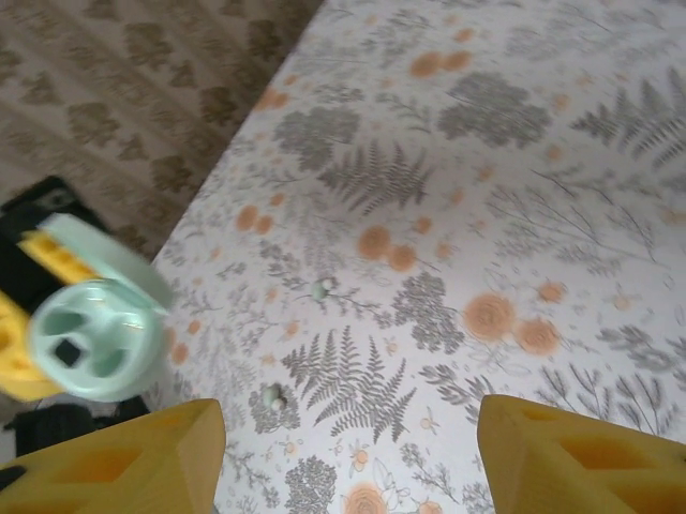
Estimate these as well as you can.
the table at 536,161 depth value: 388 mm
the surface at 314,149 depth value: 564 mm
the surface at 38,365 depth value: 160 mm
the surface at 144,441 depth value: 71 mm
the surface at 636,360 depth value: 292 mm
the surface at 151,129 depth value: 663 mm
